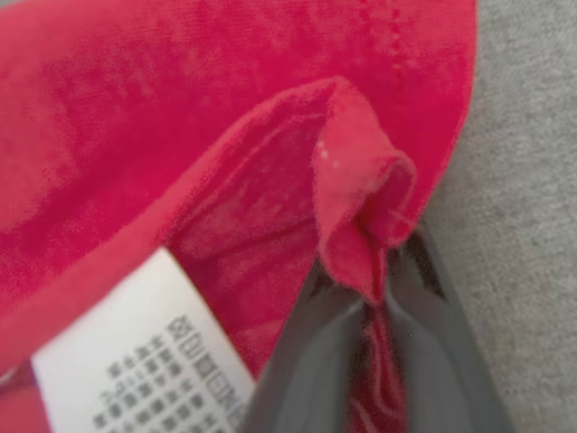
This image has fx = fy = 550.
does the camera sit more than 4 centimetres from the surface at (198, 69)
yes
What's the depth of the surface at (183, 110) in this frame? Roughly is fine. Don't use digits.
eleven centimetres
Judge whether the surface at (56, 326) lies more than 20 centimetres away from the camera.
no
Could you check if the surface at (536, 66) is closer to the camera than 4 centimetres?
no
